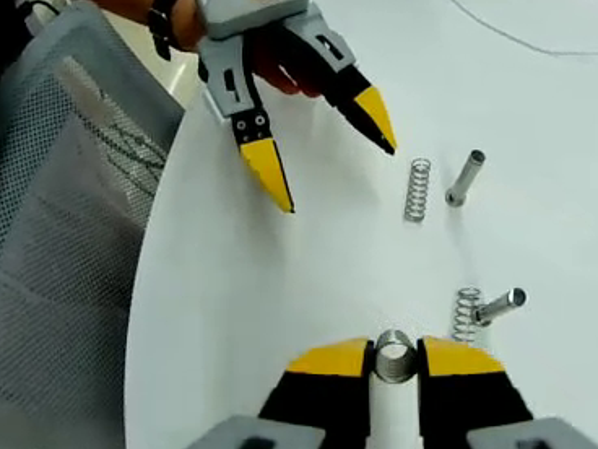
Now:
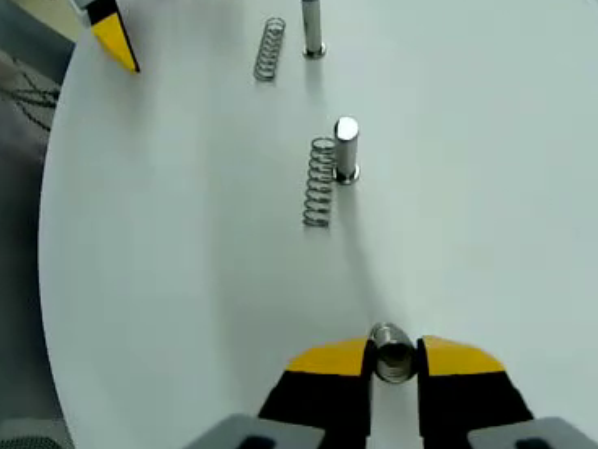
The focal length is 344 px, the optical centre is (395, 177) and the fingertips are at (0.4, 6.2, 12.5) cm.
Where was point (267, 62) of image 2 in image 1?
[416, 203]
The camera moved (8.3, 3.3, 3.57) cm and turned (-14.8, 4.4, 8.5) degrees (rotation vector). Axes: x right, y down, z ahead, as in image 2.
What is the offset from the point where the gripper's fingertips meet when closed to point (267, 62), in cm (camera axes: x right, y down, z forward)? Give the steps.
In image 1: (416, 203)
Lens distortion: too large to triangulate
Depth ~ 22.4 cm
Right of the camera ~ -9.2 cm
Down from the camera ~ -8.2 cm
Offset = (right, down, depth) - fingertips = (-9.2, -8.2, 22.4) - (0.4, 6.2, 12.5) = (-9.6, -14.4, 9.9) cm
If I closed now, would that point be between the fingertips? no
